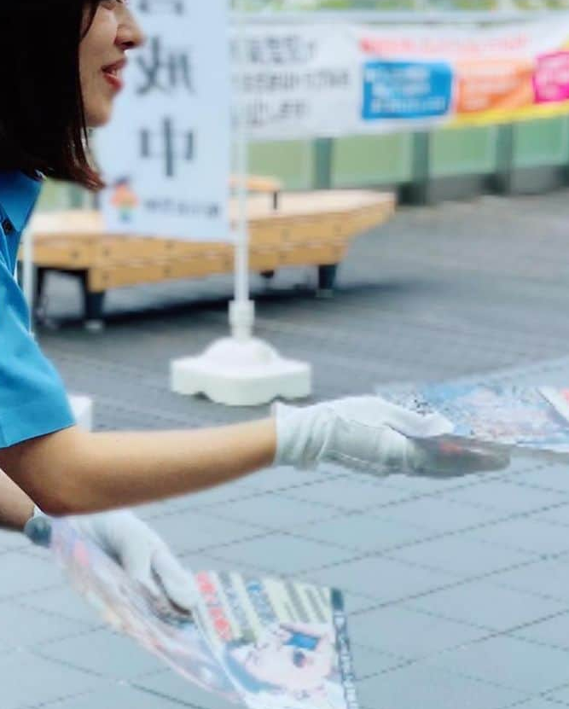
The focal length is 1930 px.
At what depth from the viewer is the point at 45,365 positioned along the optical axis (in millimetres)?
2109

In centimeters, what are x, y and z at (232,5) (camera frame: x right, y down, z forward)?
(-40, -270, 1487)

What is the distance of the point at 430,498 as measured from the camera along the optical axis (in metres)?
6.63

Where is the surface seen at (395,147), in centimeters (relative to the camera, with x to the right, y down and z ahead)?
(86, -161, 1498)

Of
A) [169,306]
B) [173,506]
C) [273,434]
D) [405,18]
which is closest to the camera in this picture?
[273,434]

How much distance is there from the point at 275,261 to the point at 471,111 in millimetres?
3439

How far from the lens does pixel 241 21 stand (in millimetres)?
8499

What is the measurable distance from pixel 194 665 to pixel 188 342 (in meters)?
7.44

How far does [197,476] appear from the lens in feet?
7.04

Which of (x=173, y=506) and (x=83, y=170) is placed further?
(x=173, y=506)

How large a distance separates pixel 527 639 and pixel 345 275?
7061 mm

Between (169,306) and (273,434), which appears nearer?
(273,434)

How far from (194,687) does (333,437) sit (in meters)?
2.67

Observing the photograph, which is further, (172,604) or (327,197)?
(327,197)

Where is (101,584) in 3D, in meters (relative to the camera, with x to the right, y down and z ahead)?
(-0.22, 0.28, 2.33)

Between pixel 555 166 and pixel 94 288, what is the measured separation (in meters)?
7.91

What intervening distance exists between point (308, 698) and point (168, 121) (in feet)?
19.4

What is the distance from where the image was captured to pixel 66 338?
384 inches

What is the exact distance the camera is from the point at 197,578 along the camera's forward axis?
2.55 metres

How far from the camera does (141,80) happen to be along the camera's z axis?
7.98m

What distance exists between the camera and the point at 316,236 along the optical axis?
35.5 feet

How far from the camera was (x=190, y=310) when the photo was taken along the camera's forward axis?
1067 cm

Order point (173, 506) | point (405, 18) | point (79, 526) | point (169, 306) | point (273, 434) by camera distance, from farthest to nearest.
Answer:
point (405, 18) > point (169, 306) > point (173, 506) > point (79, 526) > point (273, 434)
